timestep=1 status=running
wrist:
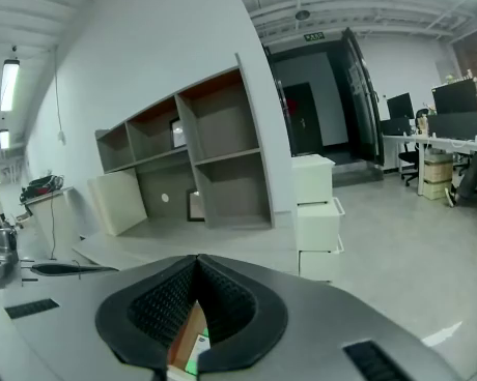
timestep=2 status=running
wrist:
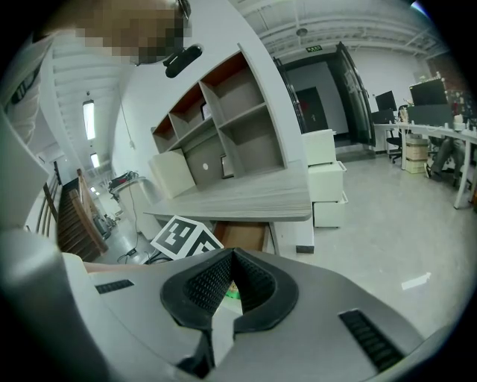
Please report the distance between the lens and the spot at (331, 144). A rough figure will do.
Around 68 centimetres
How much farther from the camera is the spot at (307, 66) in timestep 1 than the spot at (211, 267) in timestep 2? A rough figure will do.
277 centimetres
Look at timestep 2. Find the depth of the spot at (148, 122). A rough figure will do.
Around 87 centimetres
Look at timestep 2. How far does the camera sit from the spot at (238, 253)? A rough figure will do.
Around 9 centimetres
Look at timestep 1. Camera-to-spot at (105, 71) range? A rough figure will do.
Around 60 centimetres
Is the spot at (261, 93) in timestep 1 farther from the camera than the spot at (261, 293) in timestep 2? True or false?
True
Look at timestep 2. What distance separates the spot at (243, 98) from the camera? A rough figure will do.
Around 48 centimetres
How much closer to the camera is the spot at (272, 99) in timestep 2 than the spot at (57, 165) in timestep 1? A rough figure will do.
61 centimetres
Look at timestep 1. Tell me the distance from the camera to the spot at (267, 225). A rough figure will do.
Around 58 centimetres
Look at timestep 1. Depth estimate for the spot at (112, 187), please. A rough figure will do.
Around 62 centimetres
